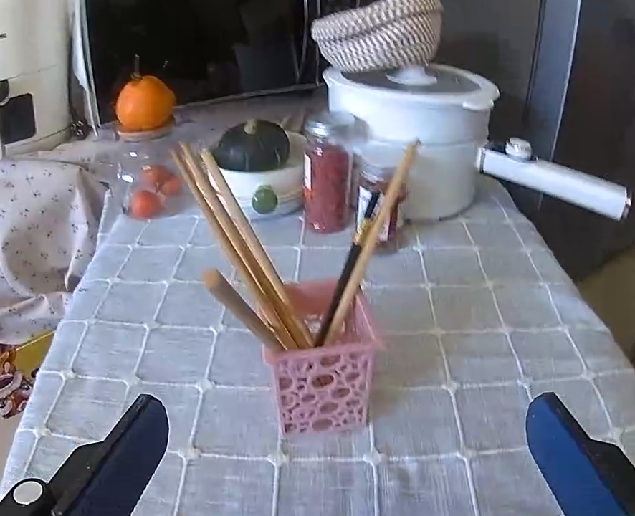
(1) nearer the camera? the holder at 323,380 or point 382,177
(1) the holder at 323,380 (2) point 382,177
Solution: (1) the holder at 323,380
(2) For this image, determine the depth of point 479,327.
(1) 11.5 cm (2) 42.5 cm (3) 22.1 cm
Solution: (2) 42.5 cm
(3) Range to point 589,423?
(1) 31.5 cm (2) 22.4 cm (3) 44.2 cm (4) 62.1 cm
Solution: (1) 31.5 cm
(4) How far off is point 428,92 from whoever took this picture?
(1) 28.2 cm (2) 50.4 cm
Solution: (2) 50.4 cm
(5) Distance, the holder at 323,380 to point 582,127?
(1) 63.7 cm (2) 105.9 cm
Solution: (1) 63.7 cm
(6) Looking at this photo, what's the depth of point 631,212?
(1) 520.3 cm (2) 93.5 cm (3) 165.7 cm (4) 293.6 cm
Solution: (2) 93.5 cm
